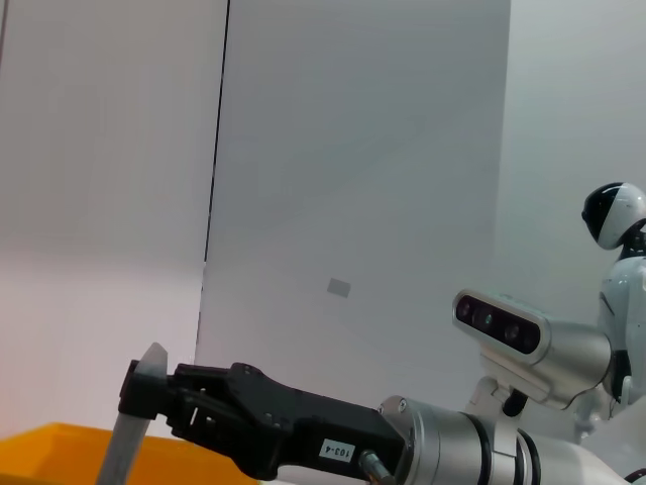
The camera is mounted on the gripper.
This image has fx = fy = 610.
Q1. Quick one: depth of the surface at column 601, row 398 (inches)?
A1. The camera is 84.5 inches from the surface at column 601, row 398.

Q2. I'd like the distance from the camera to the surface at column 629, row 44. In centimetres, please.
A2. 244.2 centimetres, roughly.

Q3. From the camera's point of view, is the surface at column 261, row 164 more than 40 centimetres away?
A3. yes

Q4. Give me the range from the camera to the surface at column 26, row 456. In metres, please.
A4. About 0.512 metres from the camera.

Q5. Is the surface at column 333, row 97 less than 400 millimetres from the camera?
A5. no

